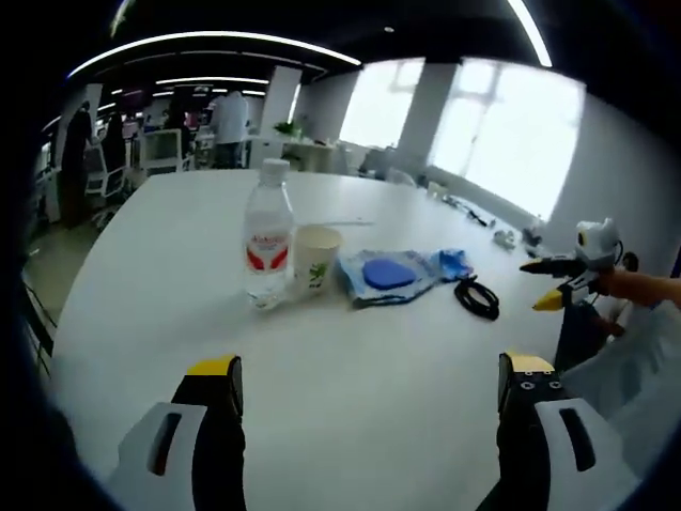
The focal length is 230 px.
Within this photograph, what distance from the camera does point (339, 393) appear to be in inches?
7.68

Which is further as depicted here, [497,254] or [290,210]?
[497,254]

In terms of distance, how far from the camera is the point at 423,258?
0.454 meters

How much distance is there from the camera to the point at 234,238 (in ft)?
1.321

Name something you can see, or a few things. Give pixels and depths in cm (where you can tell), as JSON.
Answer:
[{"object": "clear plastic water bottle", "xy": [268, 236]}, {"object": "white paper cup", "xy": [315, 258], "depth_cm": 28.1}]

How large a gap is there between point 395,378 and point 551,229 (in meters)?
2.422

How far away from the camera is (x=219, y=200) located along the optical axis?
55.2 centimetres

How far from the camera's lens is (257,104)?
4.394 m

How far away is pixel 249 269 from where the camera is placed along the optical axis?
237 mm

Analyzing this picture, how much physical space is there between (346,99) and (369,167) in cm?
253.0

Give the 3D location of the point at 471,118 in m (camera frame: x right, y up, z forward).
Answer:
(1.542, 1.705, 2.042)

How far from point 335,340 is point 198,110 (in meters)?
3.391

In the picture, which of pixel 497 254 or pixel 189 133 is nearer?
pixel 497 254

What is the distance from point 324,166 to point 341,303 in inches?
132.71

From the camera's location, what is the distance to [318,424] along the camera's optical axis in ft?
0.530

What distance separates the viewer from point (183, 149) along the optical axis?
174.4cm

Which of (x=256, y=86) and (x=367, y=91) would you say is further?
(x=256, y=86)

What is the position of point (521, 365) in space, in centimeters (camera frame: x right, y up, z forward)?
(8.5, -5.2, 7.3)
